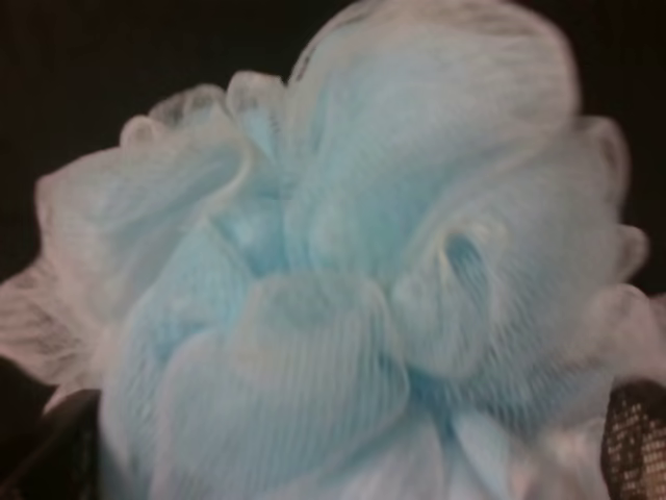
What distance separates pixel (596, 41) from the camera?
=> 21.5 cm
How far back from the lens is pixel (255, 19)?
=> 22.1 cm
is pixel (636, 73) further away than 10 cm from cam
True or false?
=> true
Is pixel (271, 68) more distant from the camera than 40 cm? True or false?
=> false
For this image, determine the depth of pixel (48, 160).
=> 21.7 cm
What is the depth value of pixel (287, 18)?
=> 22.0 cm
